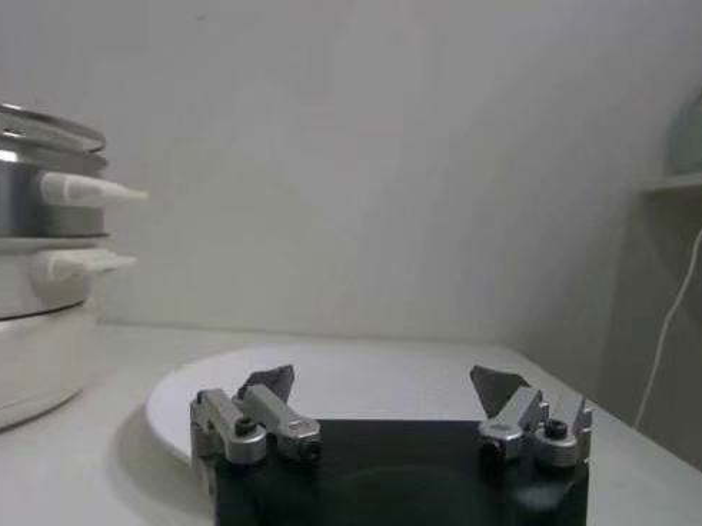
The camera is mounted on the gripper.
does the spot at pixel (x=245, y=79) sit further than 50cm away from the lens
Yes
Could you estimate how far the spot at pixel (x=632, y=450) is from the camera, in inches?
Somewhere near 15.8in.
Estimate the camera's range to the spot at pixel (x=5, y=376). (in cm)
Estimated at 34.8cm.
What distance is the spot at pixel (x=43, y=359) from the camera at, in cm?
That's 37.7cm.
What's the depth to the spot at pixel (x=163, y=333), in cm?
Maybe 68.8cm.
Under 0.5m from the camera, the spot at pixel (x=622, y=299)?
No
